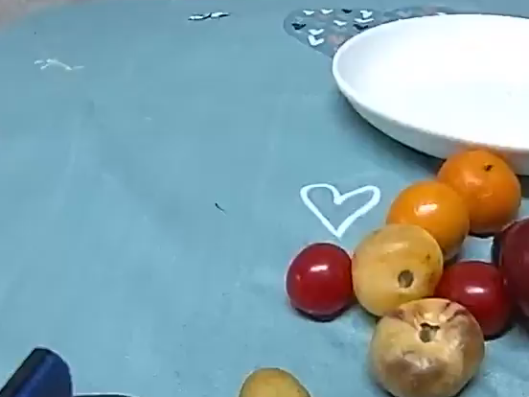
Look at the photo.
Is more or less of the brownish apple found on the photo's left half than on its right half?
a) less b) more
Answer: a
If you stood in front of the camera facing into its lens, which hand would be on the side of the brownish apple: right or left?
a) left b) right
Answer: a
